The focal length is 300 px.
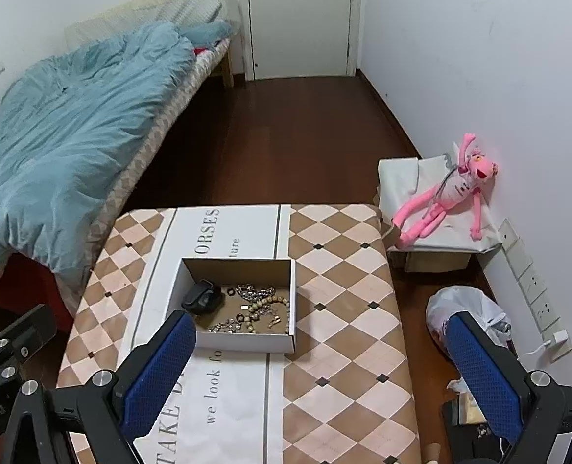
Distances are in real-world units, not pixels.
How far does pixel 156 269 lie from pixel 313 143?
1279mm

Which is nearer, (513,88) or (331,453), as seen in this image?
(331,453)

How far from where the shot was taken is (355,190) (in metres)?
1.332

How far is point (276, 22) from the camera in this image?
1.963m

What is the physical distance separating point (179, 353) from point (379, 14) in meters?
2.147

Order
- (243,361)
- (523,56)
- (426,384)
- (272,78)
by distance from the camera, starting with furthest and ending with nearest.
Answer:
(272,78), (426,384), (523,56), (243,361)

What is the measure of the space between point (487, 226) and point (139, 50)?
1.938 metres

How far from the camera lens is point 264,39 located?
2076 millimetres

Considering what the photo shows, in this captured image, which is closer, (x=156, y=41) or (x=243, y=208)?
(x=243, y=208)

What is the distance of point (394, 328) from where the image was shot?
16.55 inches

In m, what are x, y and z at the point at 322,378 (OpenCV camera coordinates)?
(0.047, 0.203, 0.382)

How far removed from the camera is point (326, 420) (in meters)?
0.340

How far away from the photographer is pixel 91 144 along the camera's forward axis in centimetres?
63.6

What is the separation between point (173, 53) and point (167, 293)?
48.93 inches

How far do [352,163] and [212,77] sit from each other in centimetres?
158.5

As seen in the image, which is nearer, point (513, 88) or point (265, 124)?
point (513, 88)

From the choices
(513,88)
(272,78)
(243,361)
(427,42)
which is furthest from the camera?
(272,78)

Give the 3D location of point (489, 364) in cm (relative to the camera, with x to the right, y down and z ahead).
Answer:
(5.9, 4.0, 6.8)

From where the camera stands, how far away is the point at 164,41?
1290mm

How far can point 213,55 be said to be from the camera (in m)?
1.562

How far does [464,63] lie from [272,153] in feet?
3.418

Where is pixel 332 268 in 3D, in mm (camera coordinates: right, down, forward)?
(79, 62, 507)

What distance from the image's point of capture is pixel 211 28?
5.427 ft
